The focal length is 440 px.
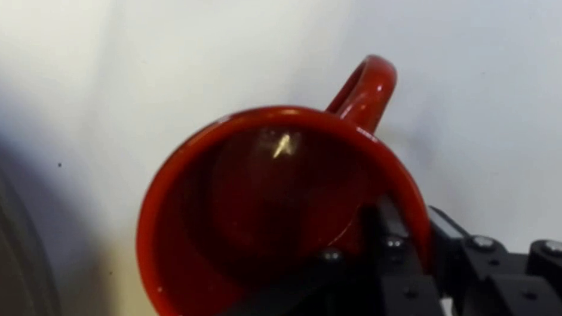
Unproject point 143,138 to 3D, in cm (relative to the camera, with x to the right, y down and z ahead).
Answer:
(-6.6, -0.9, 21.7)

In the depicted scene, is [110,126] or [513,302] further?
[110,126]

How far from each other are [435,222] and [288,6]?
0.398 ft

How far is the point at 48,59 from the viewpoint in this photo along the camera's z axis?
21.3cm

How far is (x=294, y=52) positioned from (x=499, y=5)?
0.327 ft

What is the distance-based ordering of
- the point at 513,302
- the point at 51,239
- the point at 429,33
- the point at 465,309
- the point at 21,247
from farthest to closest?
the point at 51,239 → the point at 429,33 → the point at 21,247 → the point at 465,309 → the point at 513,302

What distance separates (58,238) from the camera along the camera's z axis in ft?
0.744

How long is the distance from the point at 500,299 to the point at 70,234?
0.204 m

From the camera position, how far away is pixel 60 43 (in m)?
0.211

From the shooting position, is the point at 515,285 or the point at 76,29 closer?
the point at 515,285

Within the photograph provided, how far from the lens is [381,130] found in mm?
214

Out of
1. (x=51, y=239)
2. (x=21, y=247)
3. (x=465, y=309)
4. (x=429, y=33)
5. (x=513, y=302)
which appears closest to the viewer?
(x=513, y=302)

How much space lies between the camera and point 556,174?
0.215 metres

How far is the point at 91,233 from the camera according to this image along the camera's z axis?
0.226 metres

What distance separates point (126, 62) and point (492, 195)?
0.191 meters

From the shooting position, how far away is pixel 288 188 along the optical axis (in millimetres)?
183

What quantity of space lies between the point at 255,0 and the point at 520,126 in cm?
14.3

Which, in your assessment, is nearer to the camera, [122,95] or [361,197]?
[361,197]

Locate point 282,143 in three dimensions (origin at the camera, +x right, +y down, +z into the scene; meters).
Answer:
(0.001, -0.006, 0.179)

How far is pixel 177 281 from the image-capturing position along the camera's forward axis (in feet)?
0.513

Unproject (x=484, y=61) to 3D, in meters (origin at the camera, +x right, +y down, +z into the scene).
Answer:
(0.099, -0.047, 0.207)

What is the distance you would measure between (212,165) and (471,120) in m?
0.128

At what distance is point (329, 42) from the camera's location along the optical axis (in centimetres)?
20.7
